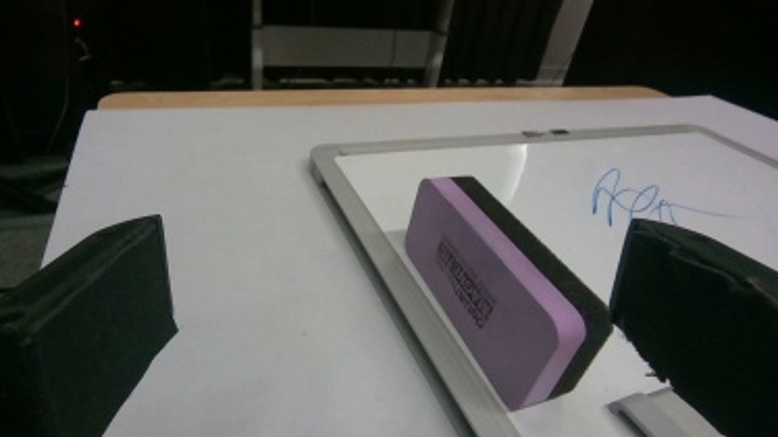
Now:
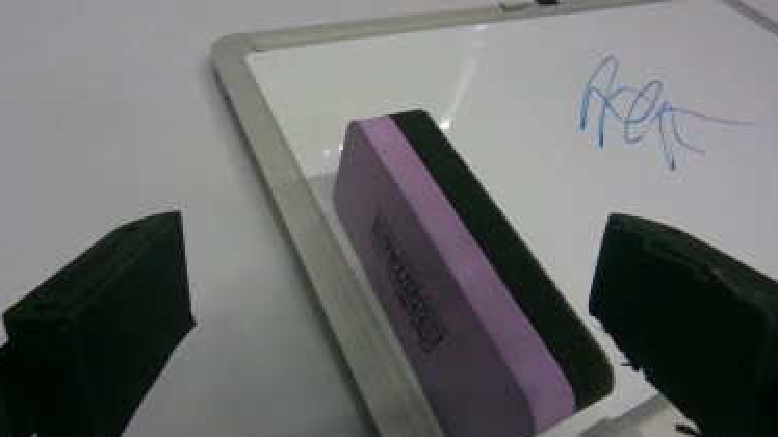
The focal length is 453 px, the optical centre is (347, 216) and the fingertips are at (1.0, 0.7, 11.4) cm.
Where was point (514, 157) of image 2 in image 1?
[540, 229]
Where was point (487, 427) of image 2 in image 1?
[527, 360]
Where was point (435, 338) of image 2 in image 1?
[487, 311]
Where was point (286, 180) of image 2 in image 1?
[369, 231]
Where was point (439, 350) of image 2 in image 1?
[490, 319]
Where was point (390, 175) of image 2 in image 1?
[451, 206]
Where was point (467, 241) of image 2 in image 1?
[505, 240]
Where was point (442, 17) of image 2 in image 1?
[477, 139]
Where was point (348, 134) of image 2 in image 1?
[420, 189]
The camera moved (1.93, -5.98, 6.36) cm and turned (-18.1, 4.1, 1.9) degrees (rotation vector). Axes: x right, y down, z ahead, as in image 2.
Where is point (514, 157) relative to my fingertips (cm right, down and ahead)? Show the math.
Match in image 1: (540, 229)
Lens distortion: small
With the camera's turn undone = (540, 229) rotated by (18.1, -4.1, -1.9) degrees = (508, 78)
Shift in y = 78 - 157 = -79 px
Pixels from centre = 78 - 216 = -138 px
Depth = (focal length * move down - pixels from centre * move ahead) / shift = (453 * (-5.98) - (-138) * 6.36) / (-79) = (-2708.94 - (-877.68)) / (-79) = -1831.26 / (-79) = 23.2 cm
Right of the camera = (x - centre x) * depth / focal length = (514 - 347) * 23.2 / 453 = 8.6 cm
Down from the camera = (y - centre y) * depth / focal length = (157 - 216) * 23.2 / 453 = -3.0 cm
From the fingertips = (right, down, depth) - fingertips = (8.6, -3.0, 23.2) - (1.0, 0.7, 11.4) = (7.6, -3.7, 11.8) cm
Between the fingers? no
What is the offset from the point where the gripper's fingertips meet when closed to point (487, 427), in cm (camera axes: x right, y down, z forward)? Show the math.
Match in image 1: (527, 360)
Lens distortion: small
With the camera's turn undone = (527, 360) rotated by (18.1, -4.1, -1.9) degrees = (485, 206)
Shift in y = 206 - 427 = -221 px
Pixels from centre = 206 - 216 = -10 px
Depth = (focal length * move down - pixels from centre * move ahead) / shift = (453 * (-5.98) - (-10) * 6.36) / (-221) = (-2708.94 - (-63.6)) / (-221) = -2645.34 / (-221) = 12.0 cm
Right of the camera = (x - centre x) * depth / focal length = (487 - 347) * 12.0 / 453 = 3.7 cm
Down from the camera = (y - centre y) * depth / focal length = (427 - 216) * 12.0 / 453 = 5.6 cm
From the fingertips = (right, down, depth) - fingertips = (3.7, 5.6, 12.0) - (1.0, 0.7, 11.4) = (2.7, 4.9, 0.6) cm
Between the fingers? no
